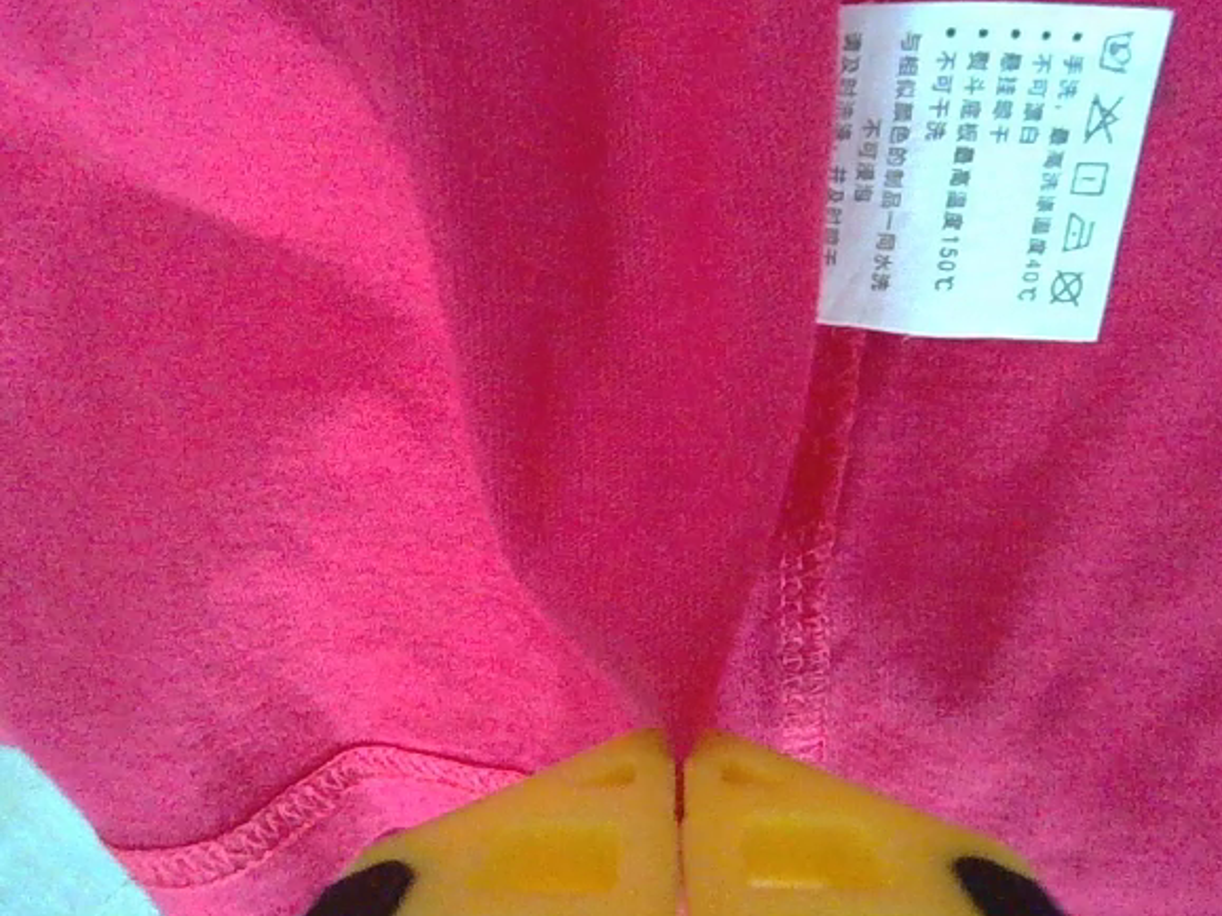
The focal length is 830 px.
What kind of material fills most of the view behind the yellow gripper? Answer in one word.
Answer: Fabric
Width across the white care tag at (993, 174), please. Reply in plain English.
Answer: Around 1.1 inches across.
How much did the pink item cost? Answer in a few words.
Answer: Can't tell from the photo.
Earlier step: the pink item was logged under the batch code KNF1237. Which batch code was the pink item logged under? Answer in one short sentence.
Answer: The batch code was KNF1237.
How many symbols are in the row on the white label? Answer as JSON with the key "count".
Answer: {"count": 5}
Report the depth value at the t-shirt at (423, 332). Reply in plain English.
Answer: About 4.2 inches.
